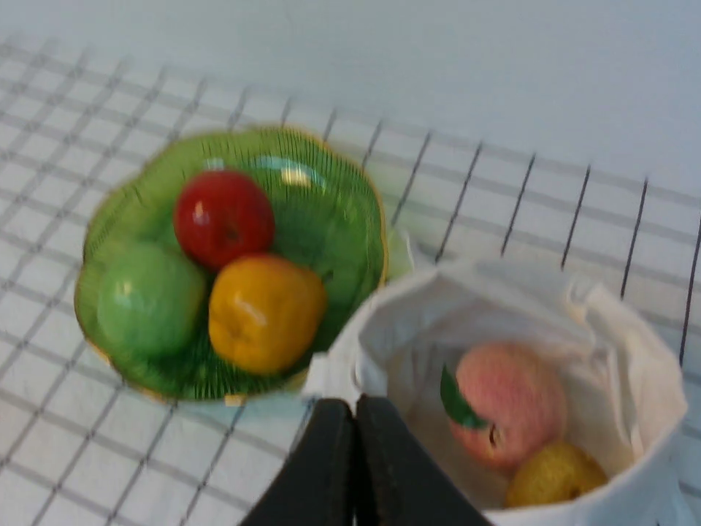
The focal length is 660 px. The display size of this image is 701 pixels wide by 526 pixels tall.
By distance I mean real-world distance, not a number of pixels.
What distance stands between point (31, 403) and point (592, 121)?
491 millimetres

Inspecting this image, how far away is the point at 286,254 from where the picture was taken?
0.537m

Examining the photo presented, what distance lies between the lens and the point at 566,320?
442 millimetres

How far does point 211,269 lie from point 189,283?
0.111 feet

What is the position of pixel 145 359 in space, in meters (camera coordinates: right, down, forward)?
(-0.145, 0.069, 0.463)

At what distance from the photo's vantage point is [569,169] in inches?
23.77

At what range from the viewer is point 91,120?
2.175ft

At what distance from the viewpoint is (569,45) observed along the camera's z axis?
49.1cm

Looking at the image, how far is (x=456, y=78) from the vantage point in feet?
1.825

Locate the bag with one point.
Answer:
(638,379)

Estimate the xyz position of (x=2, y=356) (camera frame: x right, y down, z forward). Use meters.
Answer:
(-0.273, 0.074, 0.508)

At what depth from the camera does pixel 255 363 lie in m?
0.446

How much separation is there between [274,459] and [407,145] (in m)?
0.311

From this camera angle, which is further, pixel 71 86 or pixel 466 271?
pixel 71 86

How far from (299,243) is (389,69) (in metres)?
0.170

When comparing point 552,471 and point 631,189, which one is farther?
point 631,189

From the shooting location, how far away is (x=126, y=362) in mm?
455
